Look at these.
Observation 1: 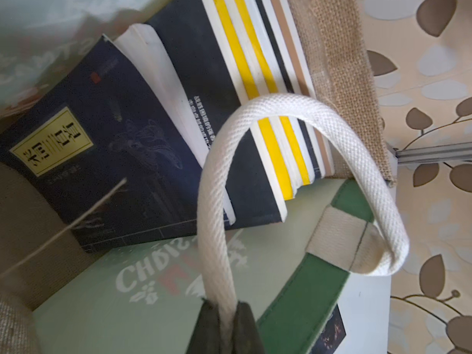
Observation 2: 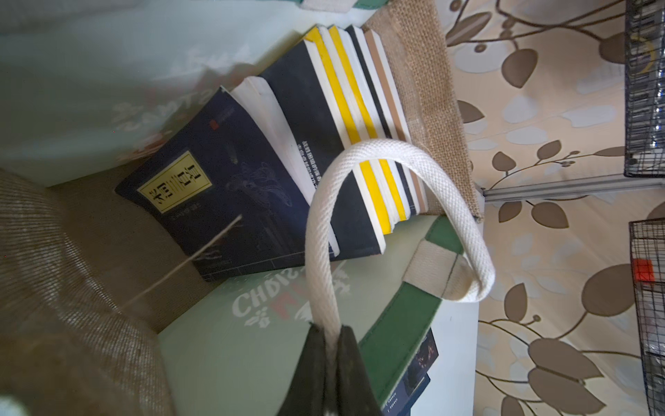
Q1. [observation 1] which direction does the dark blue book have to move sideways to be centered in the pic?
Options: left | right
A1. right

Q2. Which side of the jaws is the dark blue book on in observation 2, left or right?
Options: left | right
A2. left

